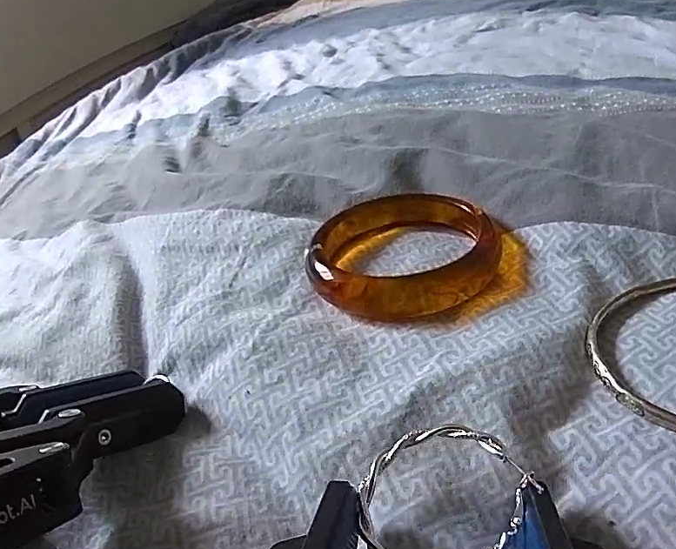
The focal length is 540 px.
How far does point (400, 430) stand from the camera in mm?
137

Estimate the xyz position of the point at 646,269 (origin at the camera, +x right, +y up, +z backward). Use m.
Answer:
(0.103, 0.005, -0.161)

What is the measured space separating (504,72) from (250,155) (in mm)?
219

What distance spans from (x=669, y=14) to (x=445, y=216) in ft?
2.023

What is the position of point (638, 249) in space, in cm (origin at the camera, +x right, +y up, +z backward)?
(10.5, 1.2, -16.9)

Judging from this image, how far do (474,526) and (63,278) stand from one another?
27.0 cm

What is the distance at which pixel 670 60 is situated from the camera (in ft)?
1.232

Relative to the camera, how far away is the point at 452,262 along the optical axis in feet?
0.591

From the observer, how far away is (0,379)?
224 mm

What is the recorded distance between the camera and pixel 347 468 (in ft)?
0.435

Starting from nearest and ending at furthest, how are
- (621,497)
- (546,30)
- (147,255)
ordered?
(621,497), (147,255), (546,30)

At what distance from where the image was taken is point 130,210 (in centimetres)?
35.4

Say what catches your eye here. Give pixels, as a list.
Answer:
- twisted silver bangle (443,512)
- amber bangle (412,270)

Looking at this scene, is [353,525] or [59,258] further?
[59,258]

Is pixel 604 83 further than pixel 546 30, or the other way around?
pixel 546 30

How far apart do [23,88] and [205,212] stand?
59.99 inches

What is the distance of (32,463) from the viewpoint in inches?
4.19

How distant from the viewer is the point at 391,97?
0.407 metres
